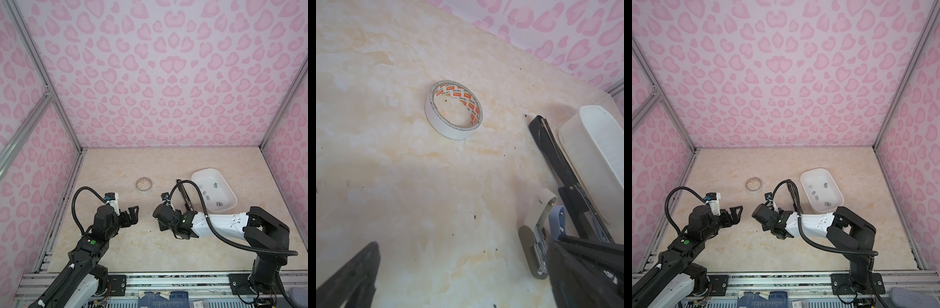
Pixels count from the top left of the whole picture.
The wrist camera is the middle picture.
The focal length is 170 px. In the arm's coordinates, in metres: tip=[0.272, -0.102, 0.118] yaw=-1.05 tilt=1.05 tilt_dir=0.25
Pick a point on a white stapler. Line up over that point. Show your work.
White stapler: at (538, 213)
Going straight down, the gripper lands at: (413, 257)
Error right in the picture ≈ 0.142 m
Error up in the picture ≈ 0.044 m
Picture right, in the arm's axes = (cos(yaw), sin(yaw)) = (cos(-1.05), sin(-1.05)) = (0.498, -0.867)
Picture up, in the arm's axes = (-sin(yaw), cos(yaw)) = (0.867, 0.498)
Move = error right * picture right + error up * picture up = 0.142 * (0.498, -0.867) + 0.044 * (0.867, 0.498) = (0.109, -0.101) m
Goal = tip + move = (0.272, -0.102) + (0.109, -0.101) = (0.381, -0.203) m
Length of the move = sqrt(0.109^2 + (-0.101)^2) = 0.149 m
Lined up to begin with (within 0.02 m)? 0.149 >= 0.02, so no
